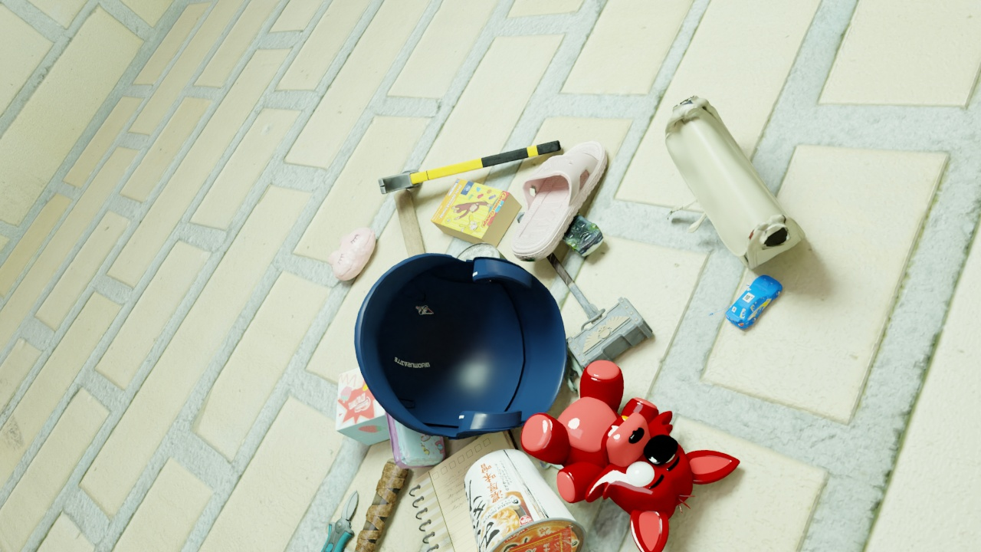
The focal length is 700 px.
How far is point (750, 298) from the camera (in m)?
0.814
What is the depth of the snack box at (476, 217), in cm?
115.9
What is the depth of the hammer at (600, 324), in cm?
100.5
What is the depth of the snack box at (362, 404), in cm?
104.9
